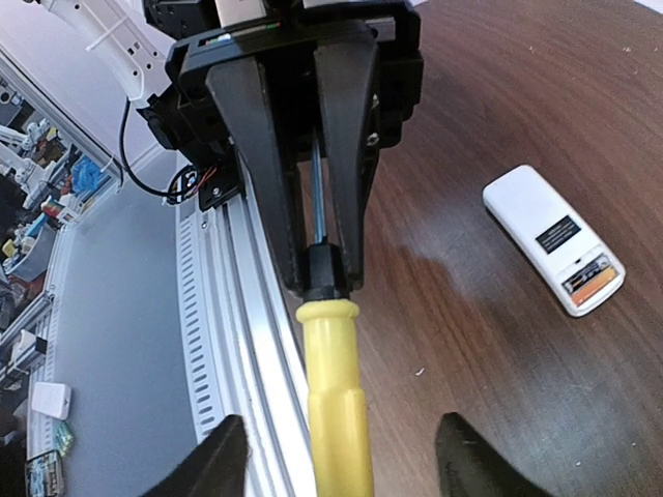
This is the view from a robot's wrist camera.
Is the table at (497,404) further away from the camera than the screwdriver at (337,393)? Write 1 for yes and 0 for no. 1
Is the spot at (366,383) further away from the camera than the spot at (103,377)? Write 1 for yes and 0 for no. 0
Is the spot at (560,309) further away from the camera than the spot at (339,392)? Write 1 for yes and 0 for no. 1
Is the spot at (570,326) further away from the camera than the spot at (236,441)? Write 1 for yes and 0 for no. 1
Range to the spot at (493,327)? A rough figure will do. The distance between the camera and the spot at (493,327) comes out to 235 mm.
Find the real distance, not the image one, between the screwdriver at (337,393) and the table at (497,404). A rough figure will do. From the screwdriver at (337,393) to the table at (497,404) it is 176 mm.
What is the direct line distance between the spot at (570,326) and the spot at (560,309)? A rough figure will do. A string stretched from the spot at (570,326) to the spot at (560,309) would measure 15 mm.
